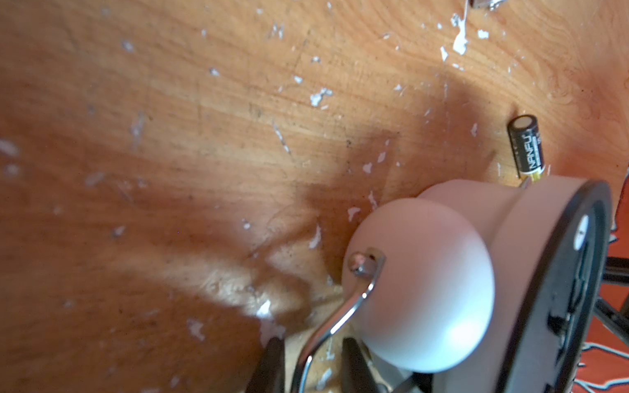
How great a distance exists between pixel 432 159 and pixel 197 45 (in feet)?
0.35

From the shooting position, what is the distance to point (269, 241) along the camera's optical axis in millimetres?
87

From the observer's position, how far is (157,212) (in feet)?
0.22

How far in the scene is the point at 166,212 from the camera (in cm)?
6.9

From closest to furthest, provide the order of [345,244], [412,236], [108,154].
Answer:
1. [108,154]
2. [412,236]
3. [345,244]

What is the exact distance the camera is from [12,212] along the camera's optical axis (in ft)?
0.17

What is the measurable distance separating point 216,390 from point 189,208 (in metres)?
0.06

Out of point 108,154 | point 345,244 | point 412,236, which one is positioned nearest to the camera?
point 108,154

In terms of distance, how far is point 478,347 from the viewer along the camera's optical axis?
8.1 cm

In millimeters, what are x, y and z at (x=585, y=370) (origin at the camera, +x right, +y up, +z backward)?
(527, -318, -542)

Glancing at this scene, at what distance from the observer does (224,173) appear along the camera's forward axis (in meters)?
0.07

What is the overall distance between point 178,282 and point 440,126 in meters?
0.12

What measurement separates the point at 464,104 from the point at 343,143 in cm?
8.0

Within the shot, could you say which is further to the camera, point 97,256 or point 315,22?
point 315,22

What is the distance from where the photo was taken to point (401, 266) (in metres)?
0.08

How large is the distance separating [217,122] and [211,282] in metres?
0.04

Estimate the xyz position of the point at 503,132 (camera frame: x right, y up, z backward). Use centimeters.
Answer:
(11.4, 3.6, -16.8)

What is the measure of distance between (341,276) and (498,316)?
0.05 meters

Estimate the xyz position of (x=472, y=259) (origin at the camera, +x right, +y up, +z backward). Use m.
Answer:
(0.043, -0.016, -0.076)

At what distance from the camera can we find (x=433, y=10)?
4.42 inches

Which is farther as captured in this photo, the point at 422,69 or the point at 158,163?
the point at 422,69

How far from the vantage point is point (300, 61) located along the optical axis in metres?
0.08

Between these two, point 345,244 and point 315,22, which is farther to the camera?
point 345,244
